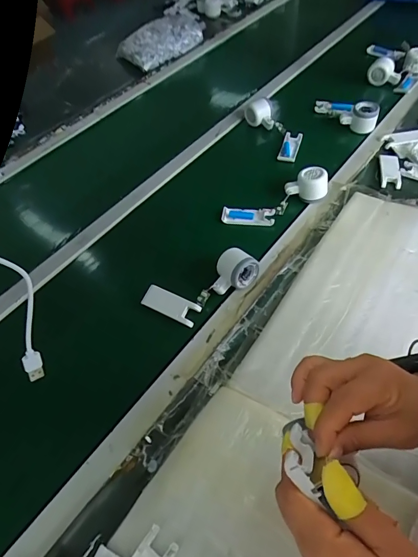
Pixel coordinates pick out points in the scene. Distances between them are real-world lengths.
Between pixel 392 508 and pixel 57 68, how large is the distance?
1.451m

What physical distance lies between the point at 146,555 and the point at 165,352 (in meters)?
0.267

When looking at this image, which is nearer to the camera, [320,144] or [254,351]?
[254,351]

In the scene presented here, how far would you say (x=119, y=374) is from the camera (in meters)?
0.613

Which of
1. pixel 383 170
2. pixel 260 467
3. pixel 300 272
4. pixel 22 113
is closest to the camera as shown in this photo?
pixel 260 467

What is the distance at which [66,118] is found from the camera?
1.054 meters

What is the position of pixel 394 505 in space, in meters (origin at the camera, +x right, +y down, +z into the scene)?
(0.218, 0.266, 0.443)

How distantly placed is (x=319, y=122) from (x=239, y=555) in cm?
92.9

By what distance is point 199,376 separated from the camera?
0.573m

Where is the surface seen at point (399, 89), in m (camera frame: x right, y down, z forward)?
(0.533, -0.530, 1.057)

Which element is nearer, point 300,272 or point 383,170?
point 300,272

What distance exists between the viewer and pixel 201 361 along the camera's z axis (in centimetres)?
58.6

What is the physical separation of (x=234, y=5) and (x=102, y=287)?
128.7cm

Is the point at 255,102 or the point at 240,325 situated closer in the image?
the point at 240,325

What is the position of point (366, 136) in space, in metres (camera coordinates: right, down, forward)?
(0.386, -0.349, 0.926)

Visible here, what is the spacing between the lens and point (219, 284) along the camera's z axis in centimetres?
64.6

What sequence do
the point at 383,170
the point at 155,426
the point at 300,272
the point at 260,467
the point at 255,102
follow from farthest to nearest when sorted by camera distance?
1. the point at 255,102
2. the point at 383,170
3. the point at 300,272
4. the point at 155,426
5. the point at 260,467

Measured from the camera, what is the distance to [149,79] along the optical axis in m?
1.156

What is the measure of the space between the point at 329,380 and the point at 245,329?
325mm

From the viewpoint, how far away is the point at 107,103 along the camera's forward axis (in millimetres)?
1089

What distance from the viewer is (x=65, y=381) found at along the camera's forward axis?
2.020 ft

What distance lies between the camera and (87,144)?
0.968m

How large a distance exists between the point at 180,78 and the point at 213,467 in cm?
112.2
